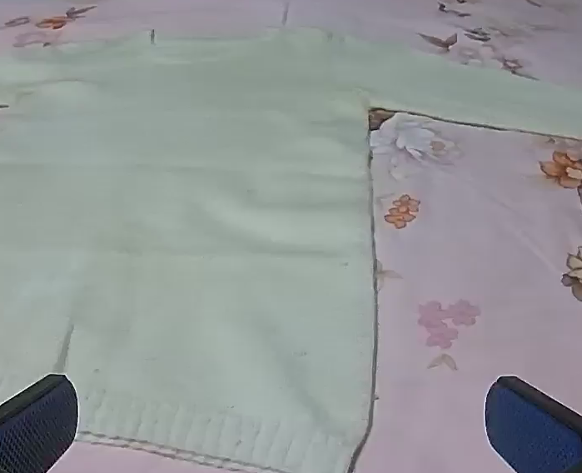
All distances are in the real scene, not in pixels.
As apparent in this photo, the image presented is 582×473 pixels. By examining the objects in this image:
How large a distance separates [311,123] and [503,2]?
1.450 ft

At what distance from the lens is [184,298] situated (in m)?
0.393

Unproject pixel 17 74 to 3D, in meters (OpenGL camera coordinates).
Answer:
(-0.320, 0.189, -0.659)

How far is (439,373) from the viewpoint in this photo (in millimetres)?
343

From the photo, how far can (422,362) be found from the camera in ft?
1.149

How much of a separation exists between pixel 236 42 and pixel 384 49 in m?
0.170

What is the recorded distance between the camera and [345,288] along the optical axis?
0.396 metres

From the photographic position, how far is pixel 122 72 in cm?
64.7

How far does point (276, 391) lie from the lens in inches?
13.28

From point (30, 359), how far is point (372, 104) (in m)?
0.385

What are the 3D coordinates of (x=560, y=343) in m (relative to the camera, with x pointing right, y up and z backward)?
(0.166, -0.066, -0.353)

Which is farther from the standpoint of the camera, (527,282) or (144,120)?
(144,120)

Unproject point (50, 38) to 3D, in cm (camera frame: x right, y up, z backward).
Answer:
(-30.9, 25.5, -72.9)

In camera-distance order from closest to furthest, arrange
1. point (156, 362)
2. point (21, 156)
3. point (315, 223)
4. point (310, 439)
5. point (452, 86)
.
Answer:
point (310, 439) → point (156, 362) → point (315, 223) → point (21, 156) → point (452, 86)

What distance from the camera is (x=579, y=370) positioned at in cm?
33.7

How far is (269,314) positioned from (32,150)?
0.302 metres

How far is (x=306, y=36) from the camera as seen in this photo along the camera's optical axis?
27.63 inches

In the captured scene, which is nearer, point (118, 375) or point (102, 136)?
point (118, 375)

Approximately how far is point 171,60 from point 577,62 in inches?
18.53

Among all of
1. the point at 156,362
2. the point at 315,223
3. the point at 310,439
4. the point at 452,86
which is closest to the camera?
the point at 310,439

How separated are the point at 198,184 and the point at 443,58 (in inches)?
13.13

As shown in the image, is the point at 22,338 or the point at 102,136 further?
the point at 102,136

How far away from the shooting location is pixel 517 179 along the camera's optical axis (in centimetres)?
48.2
